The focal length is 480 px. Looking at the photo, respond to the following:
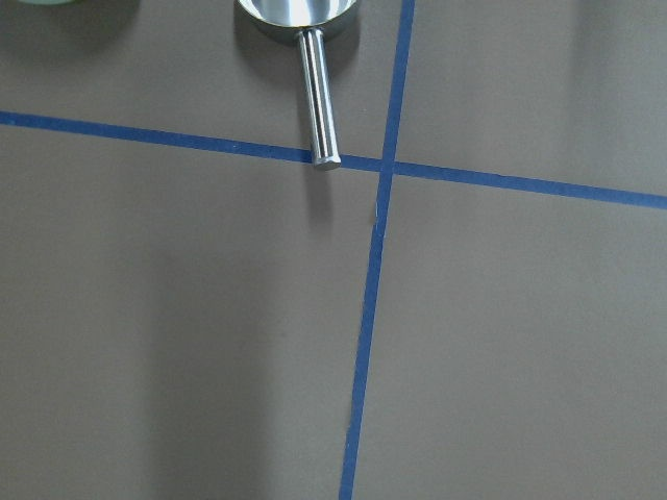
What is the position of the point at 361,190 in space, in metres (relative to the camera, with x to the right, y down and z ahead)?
(0.020, -0.045, 0.371)

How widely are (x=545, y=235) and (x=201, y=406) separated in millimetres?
294

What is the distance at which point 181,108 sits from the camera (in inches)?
14.48

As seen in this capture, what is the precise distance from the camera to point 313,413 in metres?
0.367

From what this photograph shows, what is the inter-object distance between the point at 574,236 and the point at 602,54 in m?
0.145

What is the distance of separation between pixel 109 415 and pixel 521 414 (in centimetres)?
31.4

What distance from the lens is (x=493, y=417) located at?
37.1 cm

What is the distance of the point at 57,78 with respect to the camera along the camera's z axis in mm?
366

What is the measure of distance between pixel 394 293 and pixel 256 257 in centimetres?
10.9

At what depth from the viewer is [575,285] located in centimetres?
37.4

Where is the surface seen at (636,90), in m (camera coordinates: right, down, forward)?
(0.237, -0.124, 0.377)

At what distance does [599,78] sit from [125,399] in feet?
1.448

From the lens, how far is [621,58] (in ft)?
1.237

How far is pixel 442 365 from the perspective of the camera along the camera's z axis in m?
0.370

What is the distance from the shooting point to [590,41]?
37.7 cm

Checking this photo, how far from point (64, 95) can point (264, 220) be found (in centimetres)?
17.9

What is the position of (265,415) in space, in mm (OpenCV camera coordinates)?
(-53, 127, 366)

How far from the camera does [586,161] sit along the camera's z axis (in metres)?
0.375
